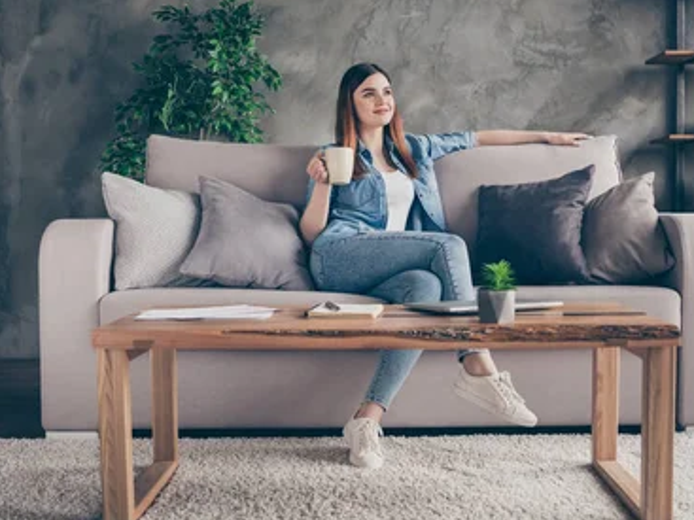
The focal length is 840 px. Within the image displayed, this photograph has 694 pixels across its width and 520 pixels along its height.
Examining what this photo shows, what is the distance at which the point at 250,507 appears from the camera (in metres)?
1.75

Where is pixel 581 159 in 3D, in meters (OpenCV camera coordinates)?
(0.80, -0.34, 2.89)

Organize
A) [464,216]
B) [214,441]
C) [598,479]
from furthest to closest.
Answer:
1. [464,216]
2. [214,441]
3. [598,479]

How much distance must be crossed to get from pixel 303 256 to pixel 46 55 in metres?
2.26

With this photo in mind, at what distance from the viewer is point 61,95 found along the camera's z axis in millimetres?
4151

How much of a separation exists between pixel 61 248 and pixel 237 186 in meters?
0.68

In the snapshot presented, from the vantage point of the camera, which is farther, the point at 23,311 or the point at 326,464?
the point at 23,311

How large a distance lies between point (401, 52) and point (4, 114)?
197 cm

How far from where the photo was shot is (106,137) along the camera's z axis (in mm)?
4163

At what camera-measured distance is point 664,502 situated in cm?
159

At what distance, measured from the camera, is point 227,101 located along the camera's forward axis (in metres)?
3.82

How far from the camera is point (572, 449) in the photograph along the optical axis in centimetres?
218

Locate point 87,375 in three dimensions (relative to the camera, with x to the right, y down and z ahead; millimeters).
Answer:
(-721, 321, 2342)

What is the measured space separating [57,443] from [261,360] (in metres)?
0.60

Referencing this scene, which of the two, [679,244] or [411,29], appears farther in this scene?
[411,29]

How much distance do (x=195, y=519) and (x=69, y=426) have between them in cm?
81

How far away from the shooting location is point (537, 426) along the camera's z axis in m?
2.40

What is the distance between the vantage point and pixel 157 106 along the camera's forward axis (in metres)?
3.84

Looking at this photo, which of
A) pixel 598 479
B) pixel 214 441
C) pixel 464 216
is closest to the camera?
pixel 598 479

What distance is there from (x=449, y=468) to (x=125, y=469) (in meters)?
0.78

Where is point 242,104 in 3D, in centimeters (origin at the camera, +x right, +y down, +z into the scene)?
(-48, -71, 388)

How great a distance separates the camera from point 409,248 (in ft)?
7.44

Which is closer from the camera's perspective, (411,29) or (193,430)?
(193,430)
